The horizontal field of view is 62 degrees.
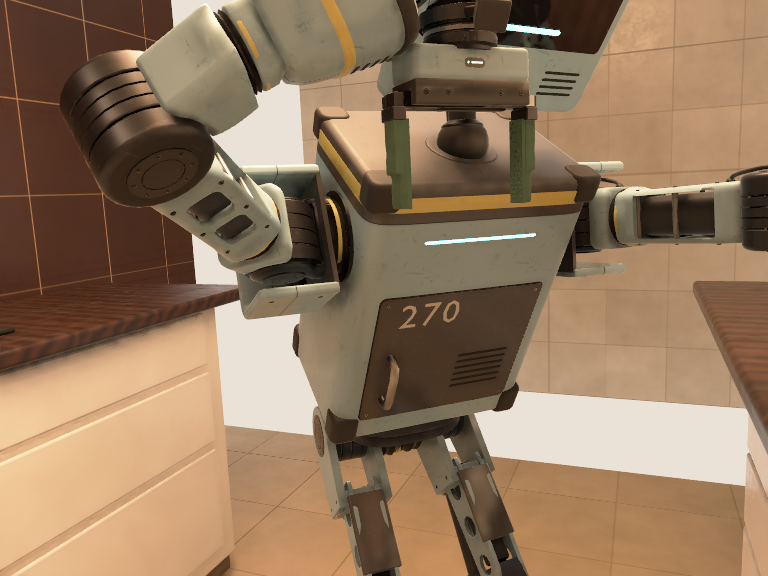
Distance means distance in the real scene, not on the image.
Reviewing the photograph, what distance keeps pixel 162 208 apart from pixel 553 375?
128.16 inches

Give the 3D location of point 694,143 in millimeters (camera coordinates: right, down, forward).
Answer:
(1529, -711, 3119)

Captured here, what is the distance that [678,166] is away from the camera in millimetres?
3161

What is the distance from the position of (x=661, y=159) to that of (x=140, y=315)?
2.664 metres

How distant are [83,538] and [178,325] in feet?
1.871

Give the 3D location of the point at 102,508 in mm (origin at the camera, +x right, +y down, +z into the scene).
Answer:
(-673, 527, 1515)

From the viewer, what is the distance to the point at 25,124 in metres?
2.011

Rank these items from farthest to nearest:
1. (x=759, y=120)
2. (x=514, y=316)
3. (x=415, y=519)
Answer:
(x=759, y=120) → (x=415, y=519) → (x=514, y=316)

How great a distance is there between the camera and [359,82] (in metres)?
3.716

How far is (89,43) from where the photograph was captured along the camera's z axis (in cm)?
223.8

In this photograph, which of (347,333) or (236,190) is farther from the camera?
(347,333)

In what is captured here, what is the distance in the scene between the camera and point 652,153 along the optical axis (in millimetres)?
3195

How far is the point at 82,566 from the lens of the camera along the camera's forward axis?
1462 millimetres

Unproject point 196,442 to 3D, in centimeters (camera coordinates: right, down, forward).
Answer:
(-54.2, 44.7, 183.2)

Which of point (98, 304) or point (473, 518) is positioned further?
point (98, 304)

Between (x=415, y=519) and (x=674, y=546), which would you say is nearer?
(x=674, y=546)

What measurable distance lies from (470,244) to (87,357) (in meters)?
1.036

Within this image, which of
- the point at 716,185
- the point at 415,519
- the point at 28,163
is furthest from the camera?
the point at 415,519

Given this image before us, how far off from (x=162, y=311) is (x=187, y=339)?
16.8 cm

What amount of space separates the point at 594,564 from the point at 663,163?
2065 mm

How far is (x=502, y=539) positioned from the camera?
111.1 centimetres

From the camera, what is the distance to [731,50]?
3.001 meters

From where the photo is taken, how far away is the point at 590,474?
2.563 m
